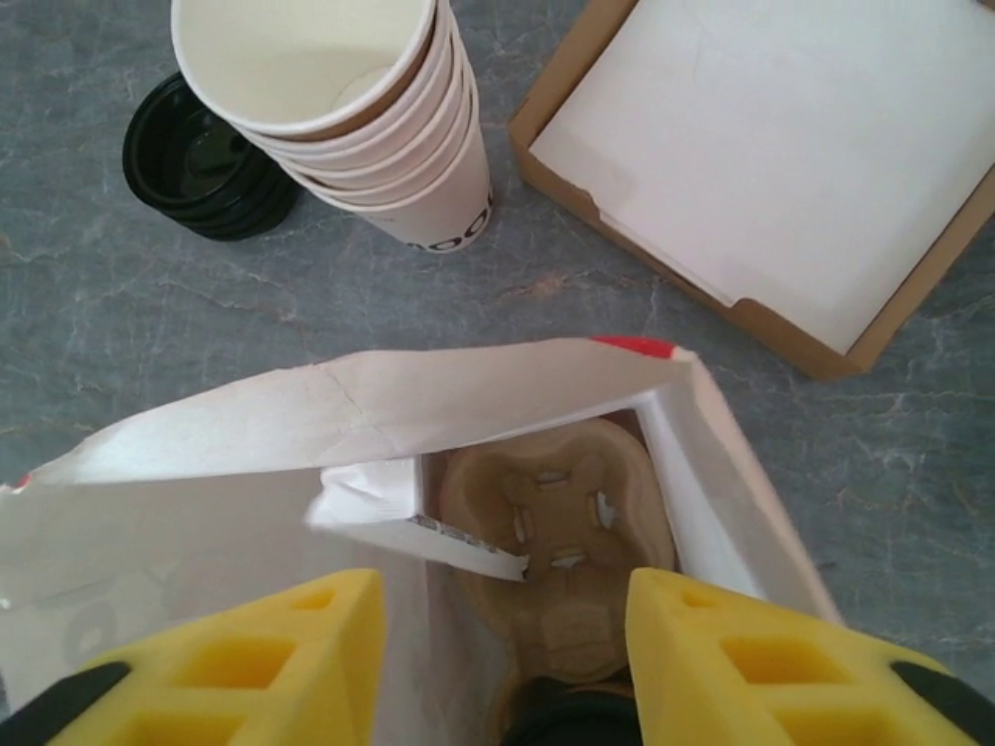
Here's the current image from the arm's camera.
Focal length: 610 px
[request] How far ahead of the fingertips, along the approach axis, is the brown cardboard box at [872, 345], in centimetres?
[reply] 17.6 centimeters.
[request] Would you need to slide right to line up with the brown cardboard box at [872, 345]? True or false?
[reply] True.
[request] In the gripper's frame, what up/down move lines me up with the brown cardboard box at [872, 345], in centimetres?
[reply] 3.6 centimeters down.
